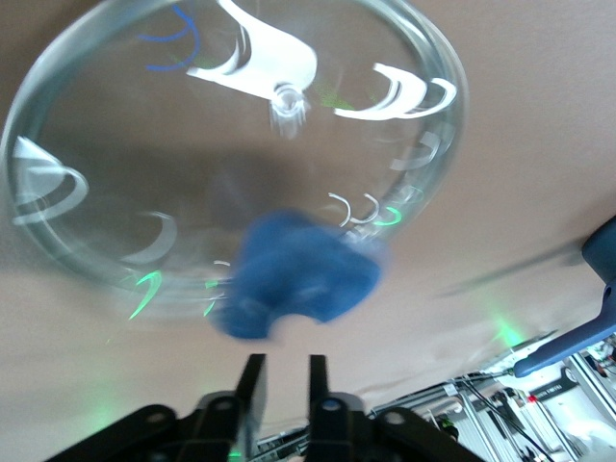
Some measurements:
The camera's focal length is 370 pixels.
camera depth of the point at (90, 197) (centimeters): 13.6
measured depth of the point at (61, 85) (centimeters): 10.1
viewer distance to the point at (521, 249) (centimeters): 37.6
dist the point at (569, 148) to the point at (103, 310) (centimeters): 29.5
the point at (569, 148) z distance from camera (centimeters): 23.6
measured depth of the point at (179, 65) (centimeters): 10.8
